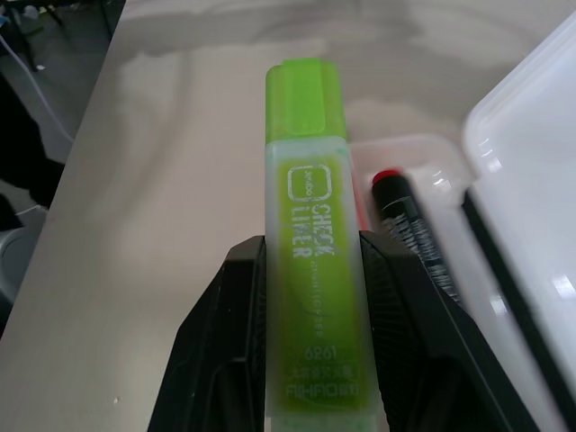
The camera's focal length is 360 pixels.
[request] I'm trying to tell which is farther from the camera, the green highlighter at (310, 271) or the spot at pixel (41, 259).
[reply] the spot at pixel (41, 259)
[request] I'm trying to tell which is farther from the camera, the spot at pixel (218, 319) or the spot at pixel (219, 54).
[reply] the spot at pixel (219, 54)
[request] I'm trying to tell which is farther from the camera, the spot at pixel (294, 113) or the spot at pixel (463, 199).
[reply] the spot at pixel (463, 199)
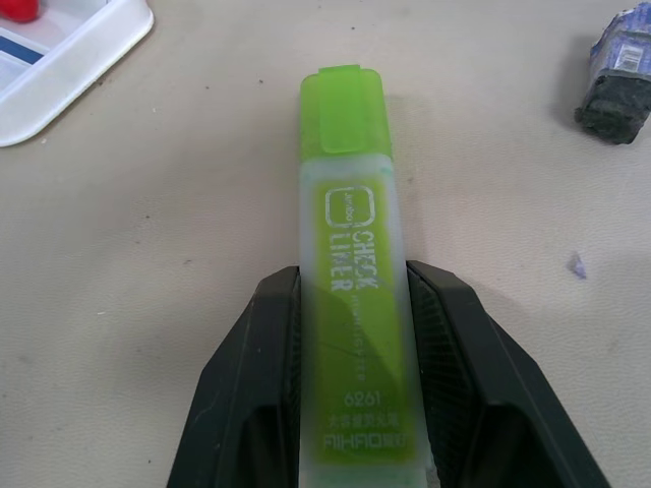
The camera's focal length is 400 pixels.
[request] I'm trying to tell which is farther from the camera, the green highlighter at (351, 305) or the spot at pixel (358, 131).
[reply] the spot at pixel (358, 131)
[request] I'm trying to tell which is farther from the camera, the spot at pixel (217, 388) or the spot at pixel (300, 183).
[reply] the spot at pixel (300, 183)
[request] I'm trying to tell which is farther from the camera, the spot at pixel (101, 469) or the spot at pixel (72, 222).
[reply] the spot at pixel (72, 222)
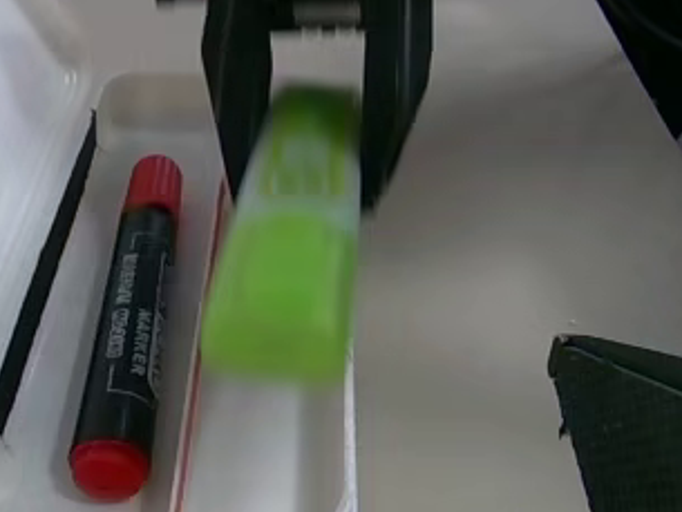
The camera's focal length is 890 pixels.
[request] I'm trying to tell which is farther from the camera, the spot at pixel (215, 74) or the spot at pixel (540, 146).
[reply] the spot at pixel (540, 146)
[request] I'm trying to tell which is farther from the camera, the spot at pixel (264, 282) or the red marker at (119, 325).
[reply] the red marker at (119, 325)
